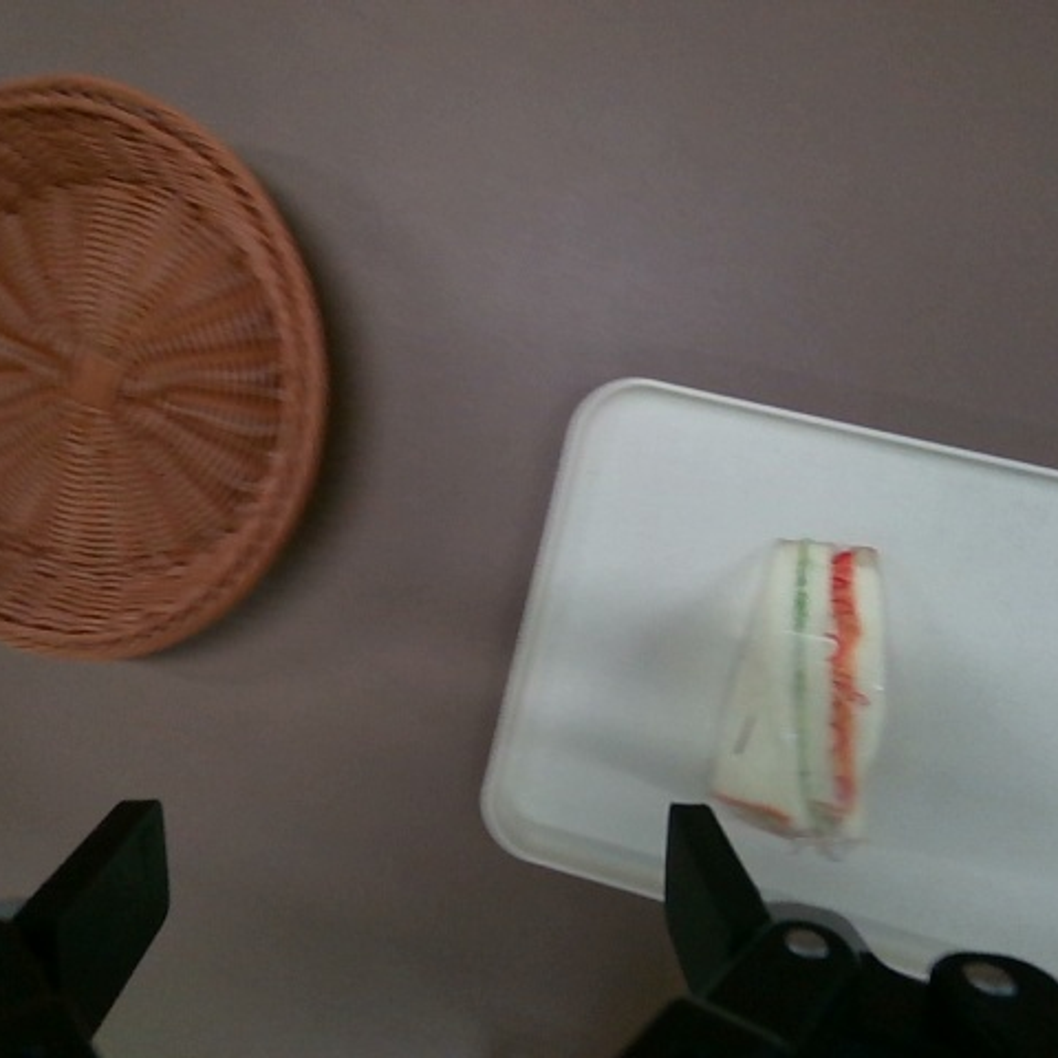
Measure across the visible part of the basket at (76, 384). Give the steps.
True size ≈ 28.6 cm
Edges: (23, 82), (127, 655)
Apparent size = √((127 − 23)² + (655 − 82)²) = 582 px
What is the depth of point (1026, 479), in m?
0.405
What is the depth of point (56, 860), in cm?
53.5
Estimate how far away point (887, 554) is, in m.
0.422
